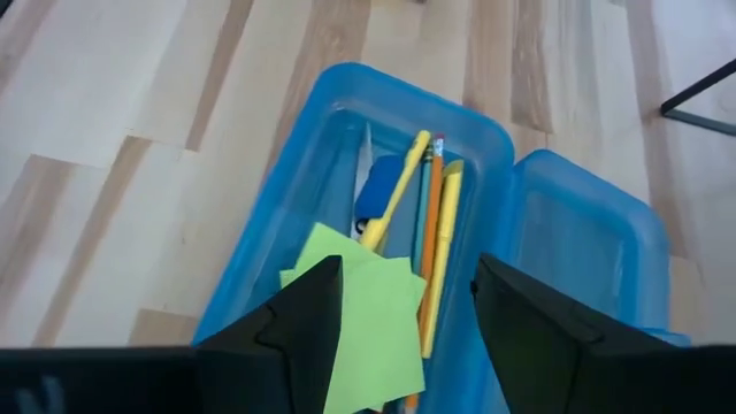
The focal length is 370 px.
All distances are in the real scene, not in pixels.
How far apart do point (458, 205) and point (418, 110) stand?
72 millimetres

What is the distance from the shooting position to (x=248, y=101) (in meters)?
0.260

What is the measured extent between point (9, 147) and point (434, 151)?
259 millimetres

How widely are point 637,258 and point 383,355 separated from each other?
221 mm

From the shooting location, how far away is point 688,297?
11.41 inches

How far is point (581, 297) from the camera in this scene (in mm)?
266

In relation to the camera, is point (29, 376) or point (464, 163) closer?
point (29, 376)

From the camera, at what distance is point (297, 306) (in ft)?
0.239

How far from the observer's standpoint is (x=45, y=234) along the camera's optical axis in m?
0.205

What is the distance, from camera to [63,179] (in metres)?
0.216

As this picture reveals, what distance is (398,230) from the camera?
0.251 metres

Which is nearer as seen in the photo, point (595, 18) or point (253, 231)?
point (253, 231)

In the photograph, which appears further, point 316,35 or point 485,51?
point 485,51

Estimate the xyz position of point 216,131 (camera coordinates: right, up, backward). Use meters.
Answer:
(-0.103, 0.051, -0.247)

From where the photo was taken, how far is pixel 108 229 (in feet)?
0.698

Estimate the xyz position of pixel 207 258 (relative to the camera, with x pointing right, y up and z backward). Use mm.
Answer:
(-97, -29, -220)

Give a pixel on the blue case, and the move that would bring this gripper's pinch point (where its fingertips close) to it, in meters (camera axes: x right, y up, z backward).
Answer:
[288, 207], offset (-0.064, 0.020, -0.130)

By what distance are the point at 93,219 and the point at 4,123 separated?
0.261 feet
